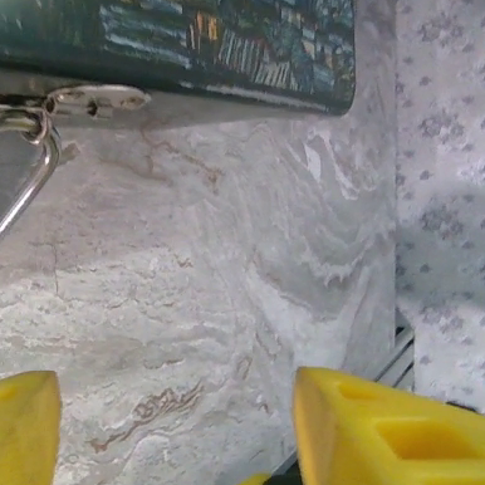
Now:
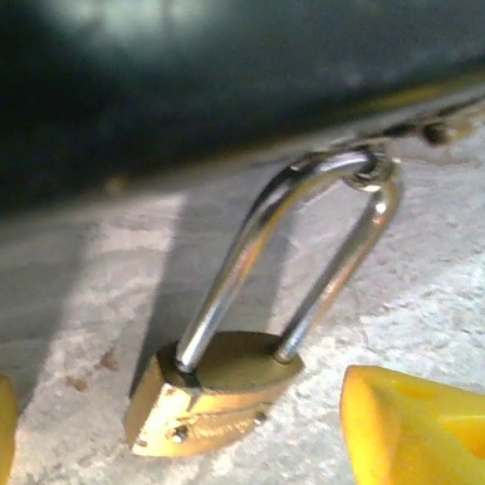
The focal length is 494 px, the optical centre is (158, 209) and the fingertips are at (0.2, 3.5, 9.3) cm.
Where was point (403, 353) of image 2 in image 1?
[85, 305]
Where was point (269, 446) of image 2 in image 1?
out of view
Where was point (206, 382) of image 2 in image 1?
out of view
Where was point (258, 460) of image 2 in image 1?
out of view
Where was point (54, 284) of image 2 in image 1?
out of view
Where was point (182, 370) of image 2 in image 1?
out of view
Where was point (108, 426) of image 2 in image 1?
out of view
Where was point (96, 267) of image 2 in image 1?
out of view
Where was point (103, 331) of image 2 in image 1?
out of view
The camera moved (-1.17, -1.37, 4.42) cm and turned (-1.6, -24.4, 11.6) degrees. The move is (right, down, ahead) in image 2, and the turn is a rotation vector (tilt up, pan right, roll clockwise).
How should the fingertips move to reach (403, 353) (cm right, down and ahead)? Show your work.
Match in image 1: (85, 305)
Lens distortion: small
With the camera's turn undone = (85, 305) rotated by (1.6, 24.4, -11.6) degrees = (319, 285)
Shift in x = 319 - 403 = -84 px
Pixels from centre = 319 - 158 = 161 px
Depth = (focal length * move right - pixels from centre * move ahead) / shift = (494 * (-1.17) - 161 * 4.42) / (-84) = (-577.98 - 711.62) / (-84) = -1289.6 / (-84) = 15.4 cm
Right of the camera = (x - centre x) * depth / focal length = (403 - 158) * 15.4 / 494 = 7.6 cm
Down from the camera = (y - centre y) * depth / focal length = (353 - 209) * 15.4 / 494 = 4.5 cm
Offset = (right, down, depth) - fingertips = (7.6, 4.5, 15.4) - (0.2, 3.5, 9.3) = (7.4, 1.0, 6.1) cm
Between the fingers? no
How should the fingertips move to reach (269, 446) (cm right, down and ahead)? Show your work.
Match in image 1: out of view, so can't triangulate
Depth by eye: about 12.2 cm
Right of the camera = (x - centre x) * depth / focal length = (269 - 158) * 12.2 / 494 = 2.7 cm
Down from the camera = (y - centre y) * depth / focal length = (446 - 209) * 12.2 / 494 = 5.9 cm
Offset = (right, down, depth) - fingertips = (2.7, 5.9, 12.2) - (0.2, 3.5, 9.3) = (2.5, 2.4, 2.9) cm
Between the fingers? no
